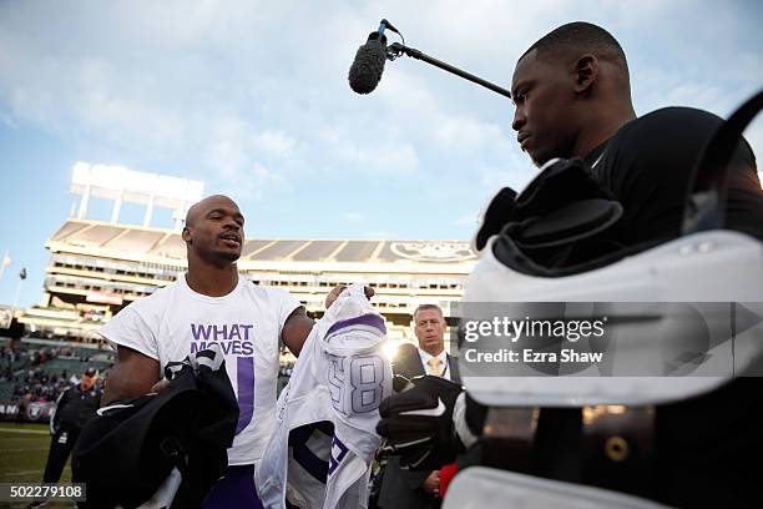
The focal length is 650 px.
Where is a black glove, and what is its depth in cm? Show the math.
Position in the image: (422, 423)
Edges: (415, 469), (428, 376)
Apparent size = √((428 - 415)² + (469 - 376)²) = 94 px
Actual size ≈ 23.0 cm
Distance from the camera = focal length · actual size / apparent size = 650 · 23.0 / 94 = 159.0 cm
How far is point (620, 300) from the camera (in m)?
1.26
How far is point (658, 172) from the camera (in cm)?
145.8
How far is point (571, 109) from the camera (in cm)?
178.9
